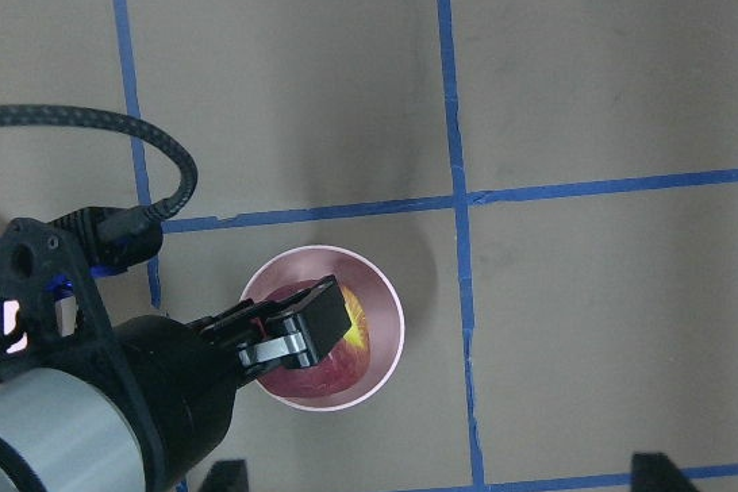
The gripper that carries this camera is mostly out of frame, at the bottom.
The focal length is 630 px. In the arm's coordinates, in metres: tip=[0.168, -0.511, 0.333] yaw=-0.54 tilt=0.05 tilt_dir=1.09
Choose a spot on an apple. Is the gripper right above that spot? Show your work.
Apple: pixel (342, 368)
Going straight down, the gripper lands at: (410, 294)
Offset right in the image ~ -0.048 m
Offset up in the image ~ -0.042 m
Image right, in the arm's axes = (cos(yaw), sin(yaw)) = (cos(-0.54), sin(-0.54)) = (0.858, -0.514)
Image up, in the arm's axes = (-sin(yaw), cos(yaw)) = (0.514, 0.858)
Move = offset right * image right + offset up * image up = -0.048 * (0.858, -0.514) + (-0.042) * (0.514, 0.858) = (-0.063, -0.011) m
New position = tip + move = (0.168, -0.511) + (-0.063, -0.011) = (0.105, -0.522) m
Distance to move = sqrt((-0.063)**2 + (-0.011)**2) = 0.064 m
Lined up (within 0.02 m)? 0.064 >= 0.02, so no
